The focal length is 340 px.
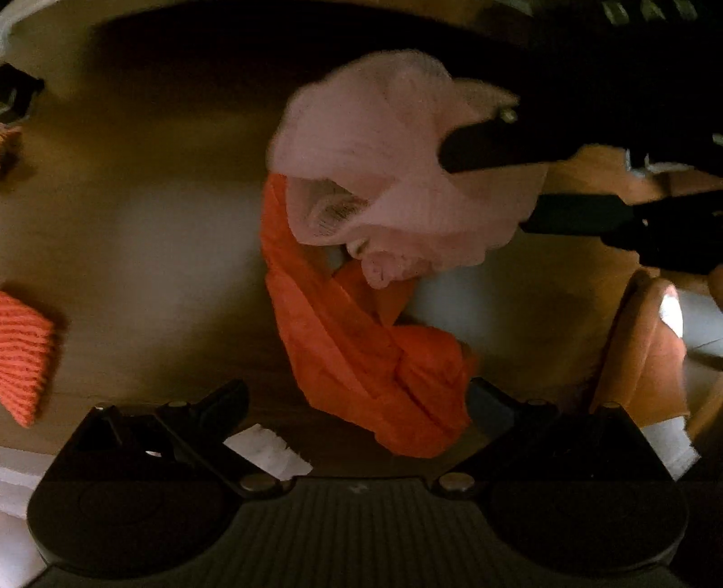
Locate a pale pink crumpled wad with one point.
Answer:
(398,172)

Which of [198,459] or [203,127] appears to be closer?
[198,459]

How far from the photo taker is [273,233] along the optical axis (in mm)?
178

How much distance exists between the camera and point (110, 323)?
17.6 cm

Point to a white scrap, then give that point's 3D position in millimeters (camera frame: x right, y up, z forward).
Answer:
(267, 452), at (-59, -100, 200)

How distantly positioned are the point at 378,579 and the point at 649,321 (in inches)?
13.19

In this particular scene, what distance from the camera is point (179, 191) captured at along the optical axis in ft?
0.574

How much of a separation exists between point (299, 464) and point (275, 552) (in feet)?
0.603

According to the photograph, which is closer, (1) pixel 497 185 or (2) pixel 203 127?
(1) pixel 497 185

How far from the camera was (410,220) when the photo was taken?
118mm

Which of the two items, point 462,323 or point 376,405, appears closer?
point 376,405

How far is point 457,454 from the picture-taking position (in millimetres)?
233

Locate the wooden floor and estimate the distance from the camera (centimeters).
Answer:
(136, 235), 17.3 centimeters

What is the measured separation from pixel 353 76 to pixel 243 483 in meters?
0.130

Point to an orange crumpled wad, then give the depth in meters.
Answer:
(362, 362), 0.172 meters

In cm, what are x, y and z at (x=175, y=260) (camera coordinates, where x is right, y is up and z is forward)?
(-10.8, 2.2, 18.0)

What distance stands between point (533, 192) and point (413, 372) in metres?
0.109

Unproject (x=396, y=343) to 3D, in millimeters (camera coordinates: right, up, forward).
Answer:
(21, -24, 184)

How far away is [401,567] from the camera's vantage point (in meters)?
0.039

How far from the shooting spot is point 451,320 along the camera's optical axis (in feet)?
0.702

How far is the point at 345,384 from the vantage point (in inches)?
6.71
